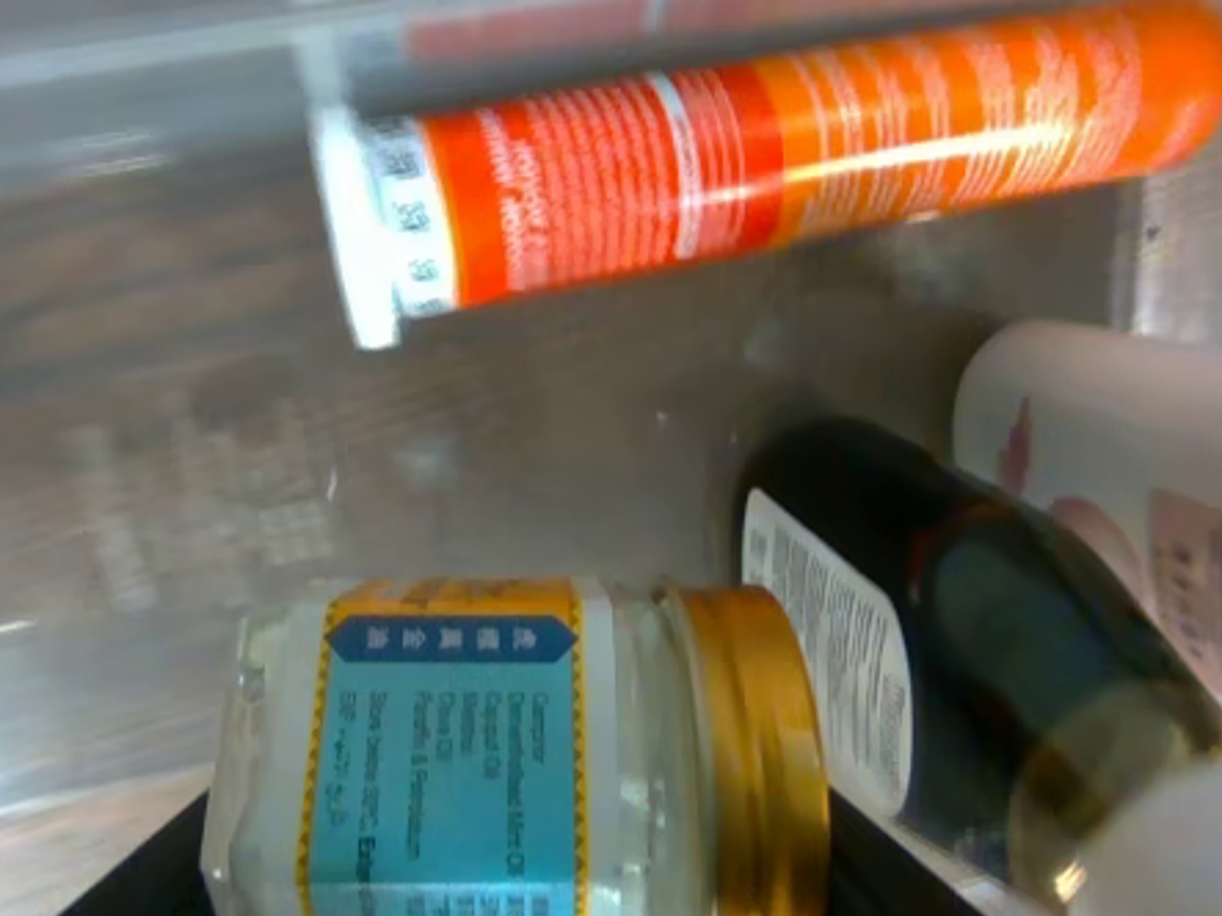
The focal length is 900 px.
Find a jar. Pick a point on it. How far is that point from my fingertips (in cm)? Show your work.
Where the fingertips would meet: at (519, 815), depth: about 9.5 cm
Jar: at (519, 815), depth: about 6.8 cm
Forward = object depth - fingertip depth = 6.8 - 9.5 = -2.7 cm
Right of the fingertips: about 0.0 cm
Down from the fingertips: about -1.0 cm
Total distance = sqrt(forward^2 + right^2 + down^2) = sqrt((-2.7)^2 + 0.0^2 + (-1.0)^2) = 2.9 cm
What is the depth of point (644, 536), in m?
0.179
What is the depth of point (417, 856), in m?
0.066
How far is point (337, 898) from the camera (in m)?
0.066
